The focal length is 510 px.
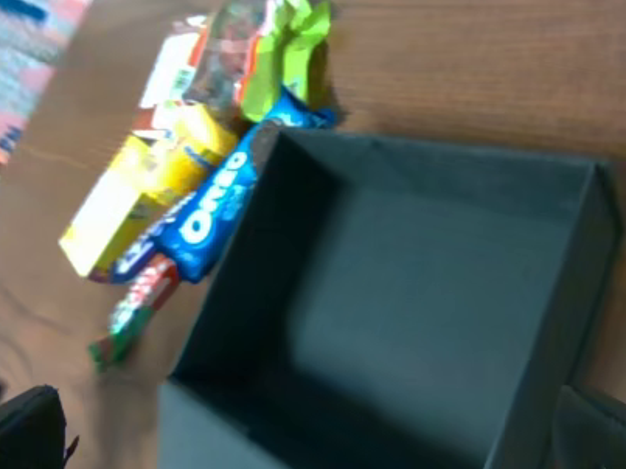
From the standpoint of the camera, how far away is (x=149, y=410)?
1.375 feet

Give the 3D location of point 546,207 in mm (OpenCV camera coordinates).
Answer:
(128, -15, 279)

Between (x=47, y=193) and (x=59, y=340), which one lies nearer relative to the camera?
(x=59, y=340)

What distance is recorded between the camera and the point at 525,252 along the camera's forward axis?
29.3cm

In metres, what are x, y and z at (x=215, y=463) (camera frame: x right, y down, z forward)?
(-0.054, 0.126, 0.273)

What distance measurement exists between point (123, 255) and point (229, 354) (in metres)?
0.200

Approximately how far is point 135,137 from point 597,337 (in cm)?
46.8

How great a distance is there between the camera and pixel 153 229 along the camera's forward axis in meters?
0.470

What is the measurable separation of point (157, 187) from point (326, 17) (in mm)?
222

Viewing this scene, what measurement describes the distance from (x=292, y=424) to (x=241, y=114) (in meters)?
0.287

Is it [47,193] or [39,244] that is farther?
[47,193]

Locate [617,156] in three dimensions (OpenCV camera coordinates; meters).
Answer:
(0.171, -0.044, 0.286)

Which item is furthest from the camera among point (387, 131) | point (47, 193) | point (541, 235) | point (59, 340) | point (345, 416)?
point (47, 193)

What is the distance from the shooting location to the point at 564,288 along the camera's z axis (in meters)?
0.213

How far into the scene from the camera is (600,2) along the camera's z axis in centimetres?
32.7

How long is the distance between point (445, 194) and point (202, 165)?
226mm

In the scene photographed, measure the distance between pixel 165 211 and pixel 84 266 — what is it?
0.331 ft

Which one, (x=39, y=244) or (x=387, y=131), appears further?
(x=39, y=244)

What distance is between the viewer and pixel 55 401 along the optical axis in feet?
0.308

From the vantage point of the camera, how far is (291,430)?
12.18 inches

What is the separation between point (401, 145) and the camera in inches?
10.95

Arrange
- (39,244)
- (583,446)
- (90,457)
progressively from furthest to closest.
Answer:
1. (39,244)
2. (90,457)
3. (583,446)

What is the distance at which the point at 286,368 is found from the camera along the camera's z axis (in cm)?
35.7
